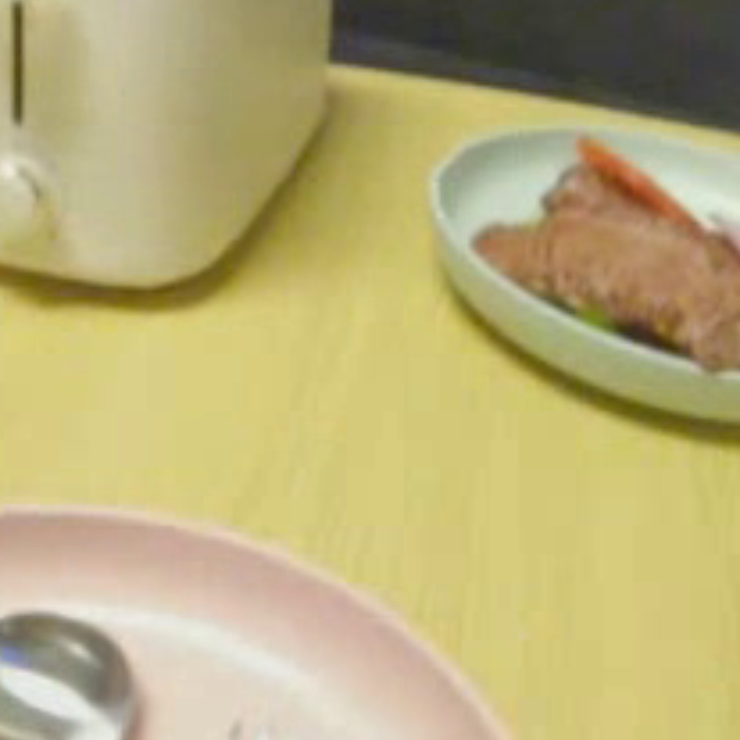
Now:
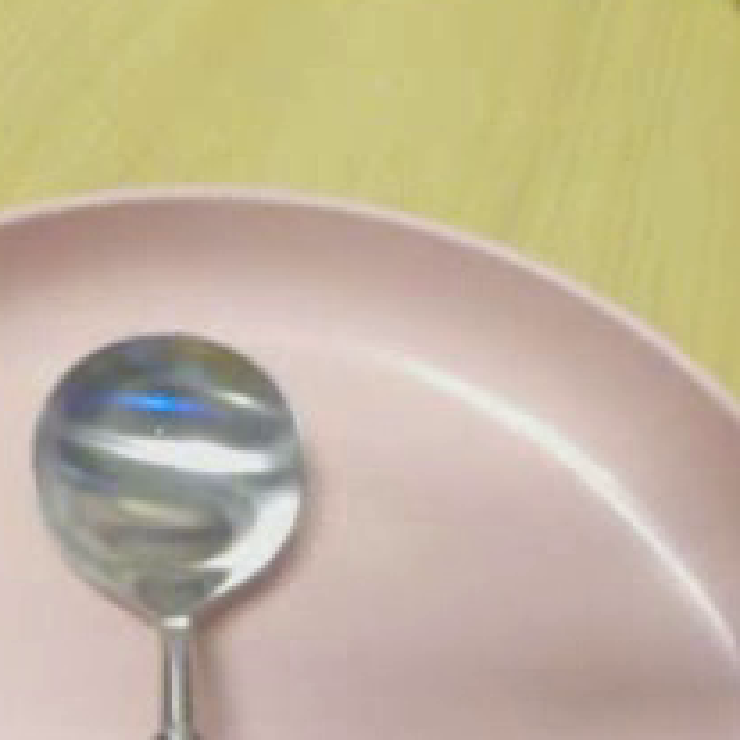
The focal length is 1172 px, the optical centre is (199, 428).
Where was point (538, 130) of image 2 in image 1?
[268, 438]
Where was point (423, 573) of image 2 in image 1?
out of view
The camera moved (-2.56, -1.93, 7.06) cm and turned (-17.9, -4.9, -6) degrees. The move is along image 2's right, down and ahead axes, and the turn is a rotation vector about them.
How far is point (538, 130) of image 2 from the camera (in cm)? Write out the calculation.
Match in image 1: (268, 438)
Lens distortion: too large to triangulate
Depth ≈ 26.6 cm
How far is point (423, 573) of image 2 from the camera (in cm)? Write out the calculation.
Match in image 1: out of view, so can't triangulate
Depth ≈ 18.8 cm
